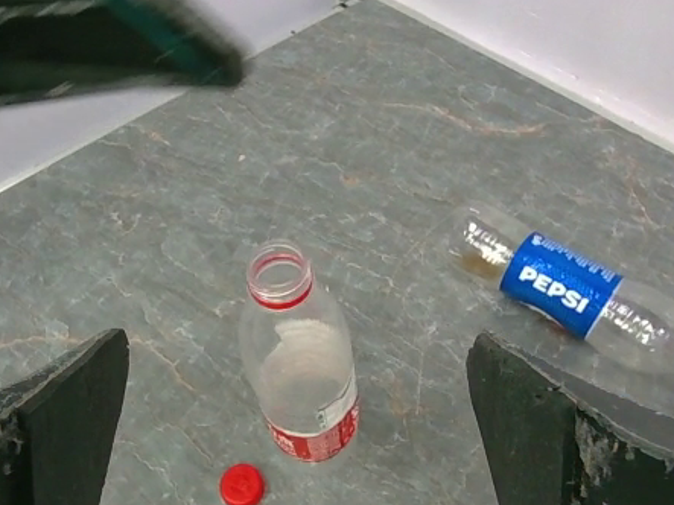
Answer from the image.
Planning a pinch grasp on the unlabelled bottle at pixel x=295, y=339: how wide is it?
About 5.9 centimetres.
What would a ruler say the label at pixel x=569, y=286 is, lengthwise?
About 7.4 centimetres.
open gripper how much for the label at pixel x=569, y=286?
About 5.2 centimetres.
Measure the label at pixel x=569, y=286 to the unlabelled bottle at pixel x=295, y=339, straight line.
About 25.9 centimetres.
The label at pixel x=569, y=286 or the unlabelled bottle at pixel x=295, y=339, which one's closer?
The unlabelled bottle.
